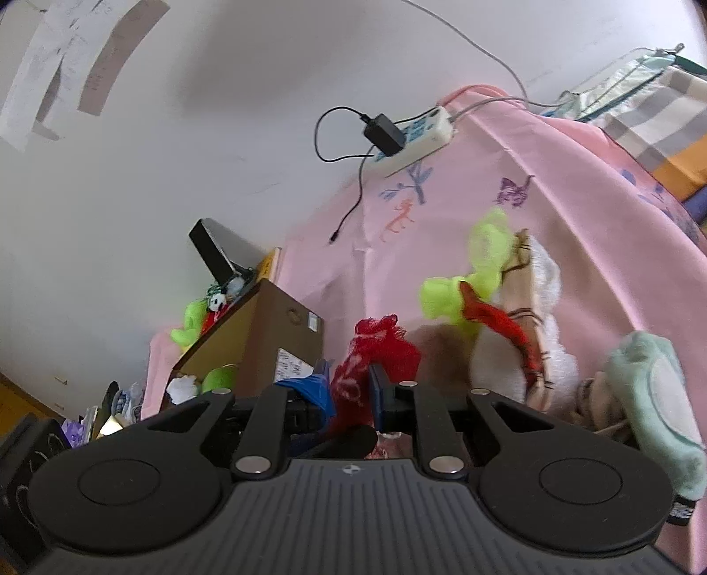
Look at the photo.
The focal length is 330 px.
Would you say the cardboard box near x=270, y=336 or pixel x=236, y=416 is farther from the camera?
cardboard box near x=270, y=336

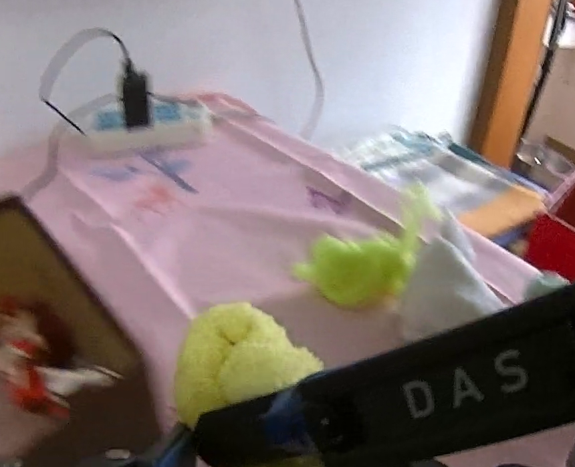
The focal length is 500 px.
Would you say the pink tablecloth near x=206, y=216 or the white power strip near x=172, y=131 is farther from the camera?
white power strip

